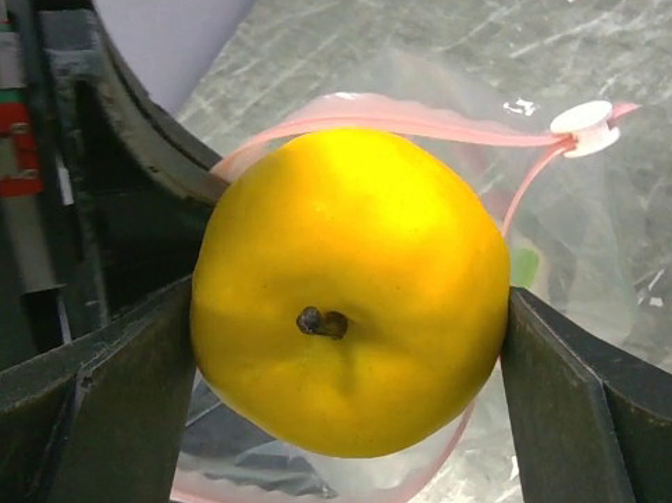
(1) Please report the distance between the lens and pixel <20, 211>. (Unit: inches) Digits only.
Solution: 4.6
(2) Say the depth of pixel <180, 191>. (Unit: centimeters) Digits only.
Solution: 15.1
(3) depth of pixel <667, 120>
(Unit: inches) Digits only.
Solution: 16.1
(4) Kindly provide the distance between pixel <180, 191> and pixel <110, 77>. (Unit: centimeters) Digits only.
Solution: 3.7
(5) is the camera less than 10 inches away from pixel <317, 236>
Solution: Yes
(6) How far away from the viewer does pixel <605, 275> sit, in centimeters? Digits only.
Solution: 40.6
